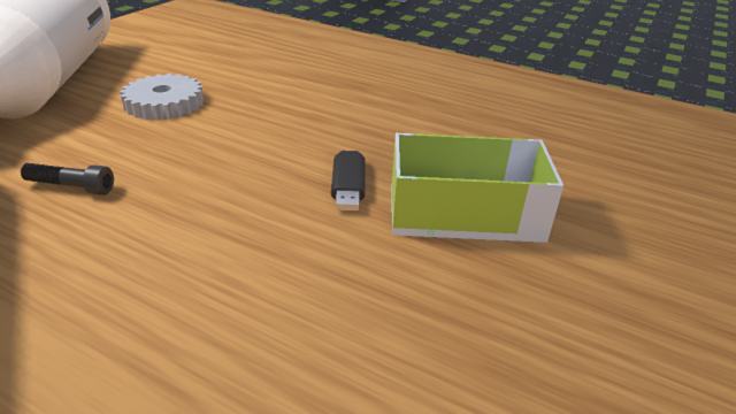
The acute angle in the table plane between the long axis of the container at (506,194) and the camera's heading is 90°.
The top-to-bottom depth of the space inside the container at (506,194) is 3.2cm.
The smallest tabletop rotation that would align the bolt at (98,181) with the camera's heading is 83°.
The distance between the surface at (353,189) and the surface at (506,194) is 8.1cm.
